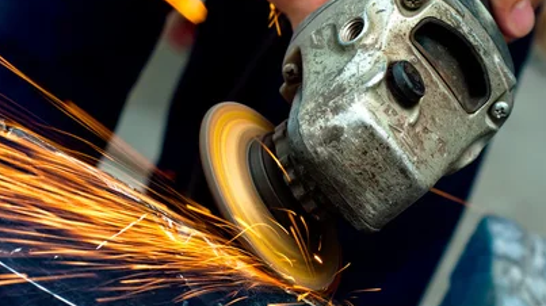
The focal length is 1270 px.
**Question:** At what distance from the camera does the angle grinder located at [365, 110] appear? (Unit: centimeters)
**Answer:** 53.7

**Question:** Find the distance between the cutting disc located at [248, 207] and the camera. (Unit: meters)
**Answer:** 0.600

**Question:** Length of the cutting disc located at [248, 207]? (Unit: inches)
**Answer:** 4.0

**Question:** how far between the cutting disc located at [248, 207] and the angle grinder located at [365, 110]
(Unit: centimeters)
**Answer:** 9.3

